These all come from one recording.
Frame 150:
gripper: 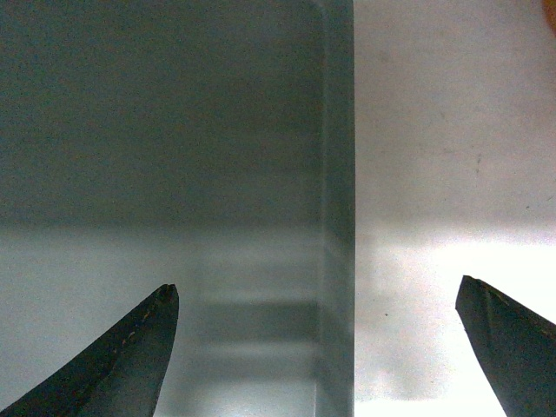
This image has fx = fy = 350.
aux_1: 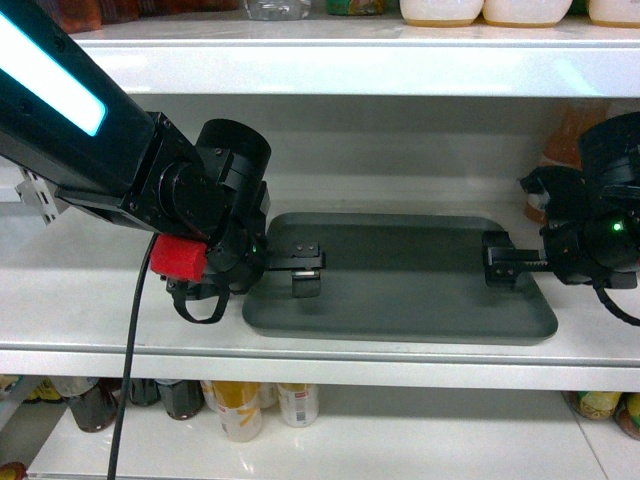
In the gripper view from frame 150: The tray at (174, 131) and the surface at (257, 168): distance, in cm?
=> 3.5 centimetres.
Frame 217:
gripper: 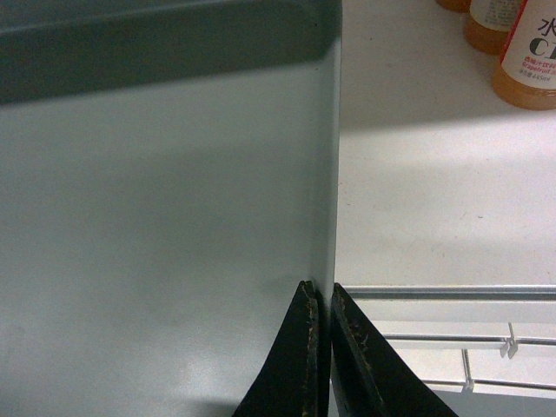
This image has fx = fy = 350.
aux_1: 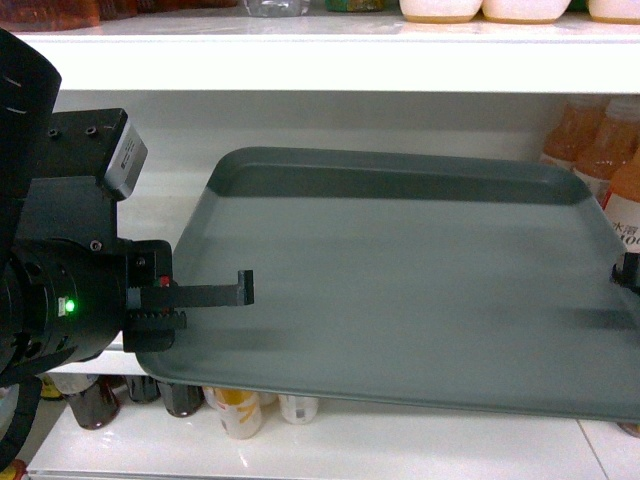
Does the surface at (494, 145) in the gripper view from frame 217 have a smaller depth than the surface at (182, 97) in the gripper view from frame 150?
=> Nope.
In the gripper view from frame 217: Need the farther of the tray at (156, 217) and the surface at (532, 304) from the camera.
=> The surface at (532, 304).
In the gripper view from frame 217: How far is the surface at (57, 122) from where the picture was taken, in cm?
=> 14.8 centimetres.
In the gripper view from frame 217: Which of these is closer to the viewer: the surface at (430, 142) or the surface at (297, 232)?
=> The surface at (297, 232).
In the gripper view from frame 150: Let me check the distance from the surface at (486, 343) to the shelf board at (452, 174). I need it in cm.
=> 6.5 centimetres.
